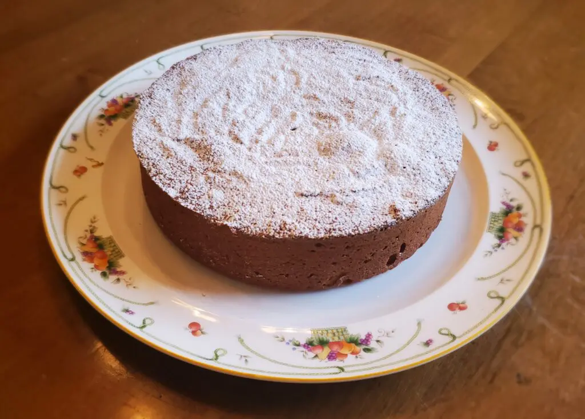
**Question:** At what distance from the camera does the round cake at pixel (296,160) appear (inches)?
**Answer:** 18.0

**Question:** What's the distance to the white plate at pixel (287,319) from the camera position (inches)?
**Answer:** 17.3

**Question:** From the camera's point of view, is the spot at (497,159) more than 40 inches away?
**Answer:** No.

